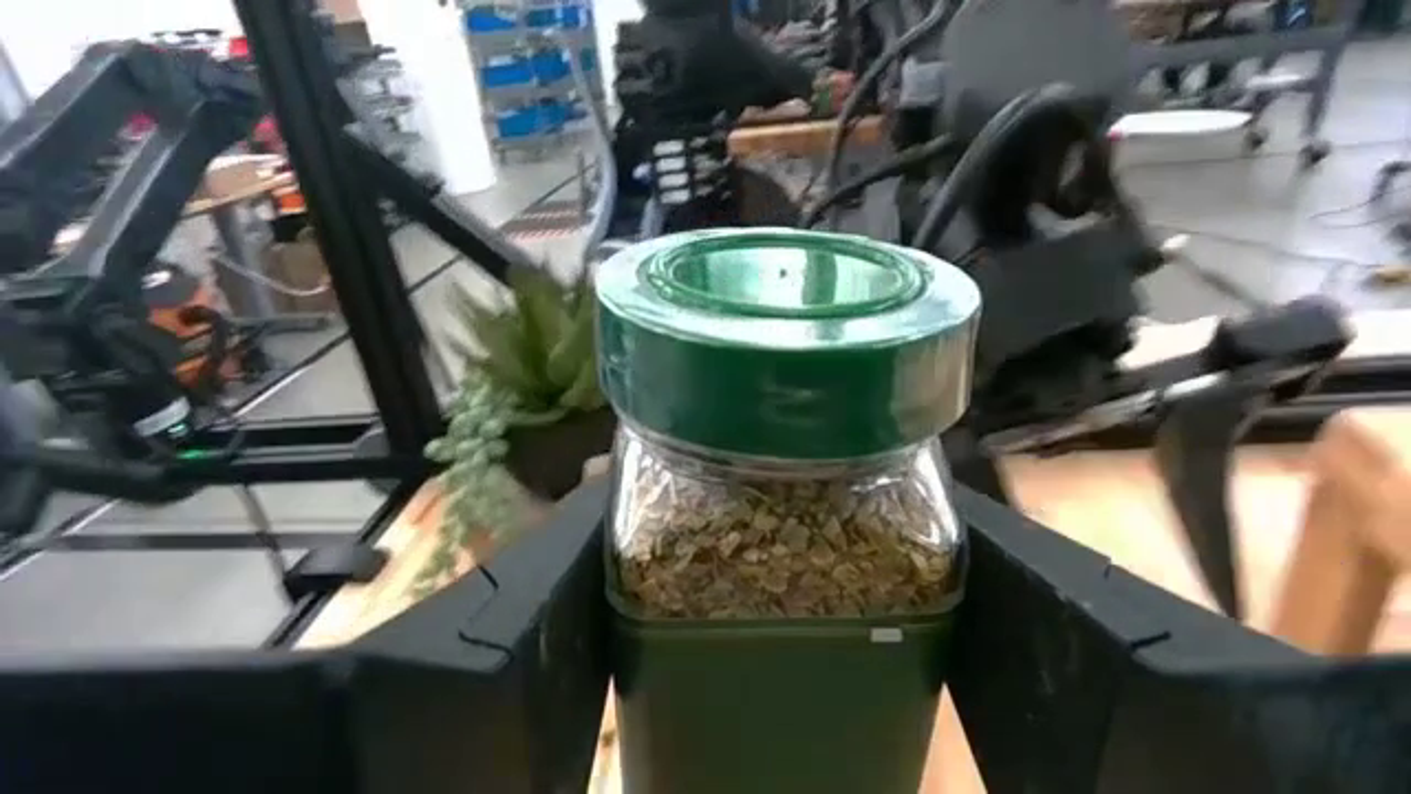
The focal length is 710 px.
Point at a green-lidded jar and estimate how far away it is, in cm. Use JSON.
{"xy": [785, 338], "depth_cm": 6.7}
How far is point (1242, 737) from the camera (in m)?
0.048
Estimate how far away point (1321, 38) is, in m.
3.307
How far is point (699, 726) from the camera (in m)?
0.081
